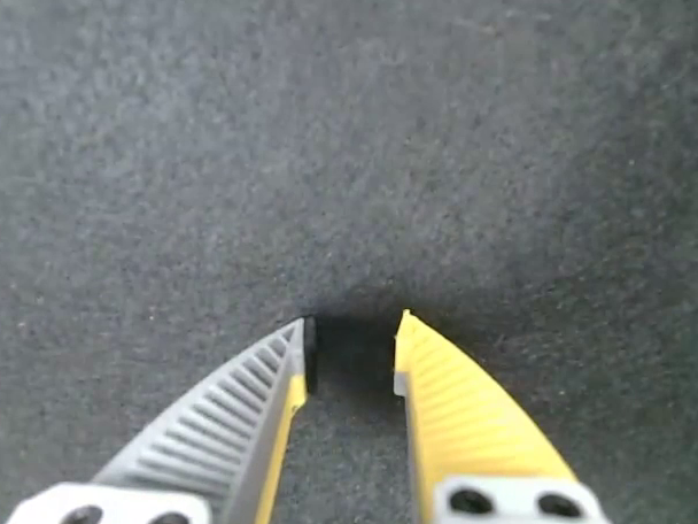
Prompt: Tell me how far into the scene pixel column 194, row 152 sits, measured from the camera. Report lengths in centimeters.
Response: 13 centimeters

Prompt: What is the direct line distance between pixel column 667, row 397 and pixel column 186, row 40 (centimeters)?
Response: 15 centimeters

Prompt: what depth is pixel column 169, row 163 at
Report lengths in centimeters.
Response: 13 centimeters

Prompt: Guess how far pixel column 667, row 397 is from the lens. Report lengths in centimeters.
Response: 14 centimeters

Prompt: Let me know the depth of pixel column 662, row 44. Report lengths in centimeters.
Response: 11 centimeters

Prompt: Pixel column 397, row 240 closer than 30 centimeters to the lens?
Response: Yes

